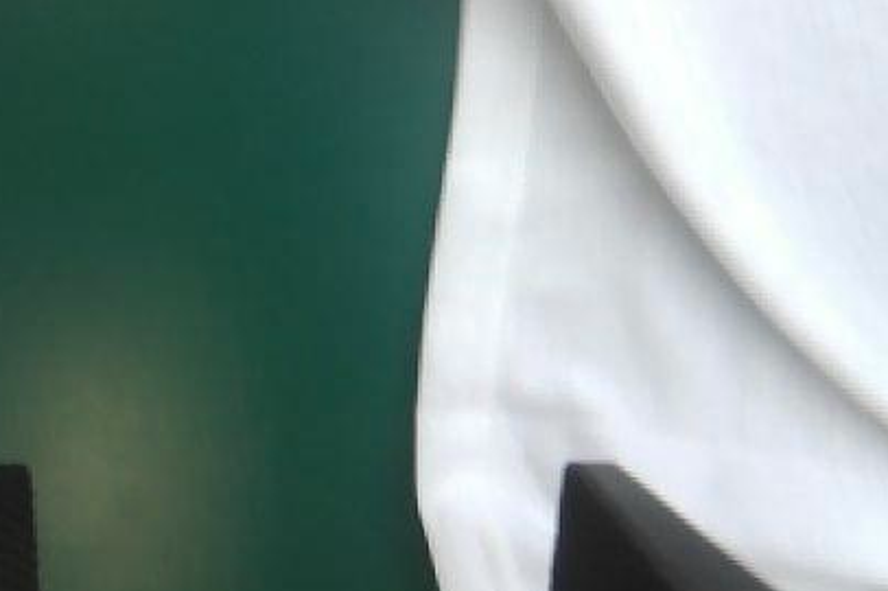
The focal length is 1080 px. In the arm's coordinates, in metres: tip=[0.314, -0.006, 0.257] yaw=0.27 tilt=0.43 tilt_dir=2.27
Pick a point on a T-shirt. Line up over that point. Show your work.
T-shirt: at (716, 265)
Going straight down, the gripper lands at: (422, 381)
Error right in the image ≈ 0.078 m
Error up in the image ≈ 0.029 m
Image right, in the arm's axes = (cos(yaw), sin(yaw)) = (cos(0.27), sin(0.27)) = (0.964, 0.267)
Image up, in the arm's axes = (-sin(yaw), cos(yaw)) = (-0.267, 0.964)
Move = error right · image right + error up · image up = 0.078 · (0.964, 0.267) + 0.029 · (-0.267, 0.964) = (0.067, 0.049) m
New position = tip + move = (0.314, -0.006) + (0.067, 0.049) = (0.381, 0.043) m
Distance to move = √(0.067² + 0.049²) = 0.083 m
Lined up to begin with (within 0.02 m)? 0.083 ≥ 0.02, so no
